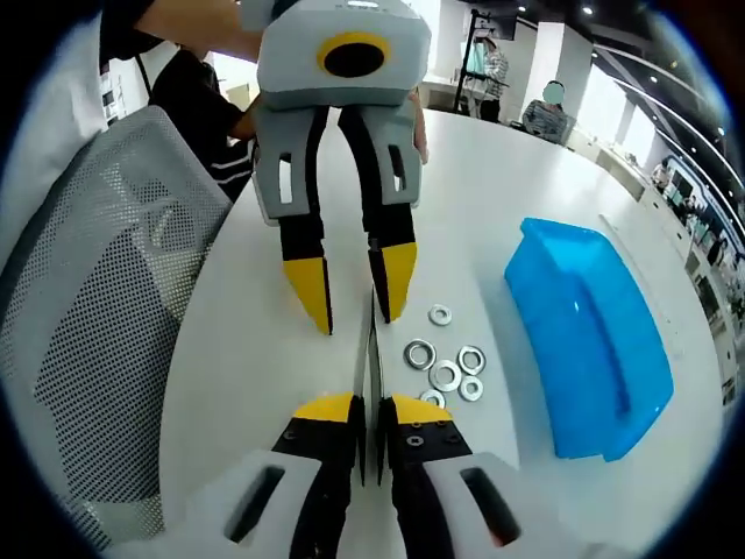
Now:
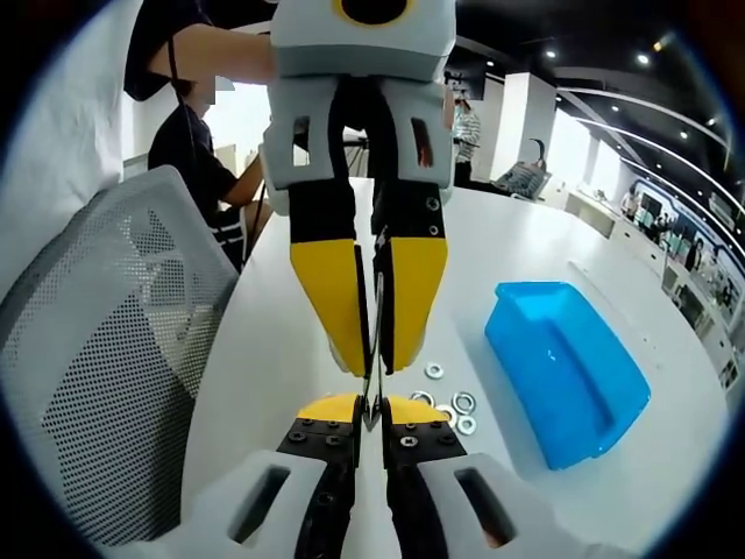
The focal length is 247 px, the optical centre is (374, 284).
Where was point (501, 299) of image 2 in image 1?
[527, 237]
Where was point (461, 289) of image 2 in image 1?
[481, 223]
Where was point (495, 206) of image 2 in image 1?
[523, 145]
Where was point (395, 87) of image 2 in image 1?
moved
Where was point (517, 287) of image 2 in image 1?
[546, 226]
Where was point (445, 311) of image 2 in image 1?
[460, 246]
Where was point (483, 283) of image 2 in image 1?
[507, 220]
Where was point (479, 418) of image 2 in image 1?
[486, 381]
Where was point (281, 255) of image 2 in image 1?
hidden
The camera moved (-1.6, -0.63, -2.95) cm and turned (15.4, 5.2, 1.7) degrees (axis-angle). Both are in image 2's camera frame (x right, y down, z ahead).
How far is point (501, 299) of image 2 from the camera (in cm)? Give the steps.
In image 1: (527, 237)
Lens distortion: too large to triangulate
Depth ≈ 18.9 cm
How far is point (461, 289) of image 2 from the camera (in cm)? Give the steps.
In image 1: (481, 223)
Lens distortion: too large to triangulate
Depth ≈ 27.5 cm
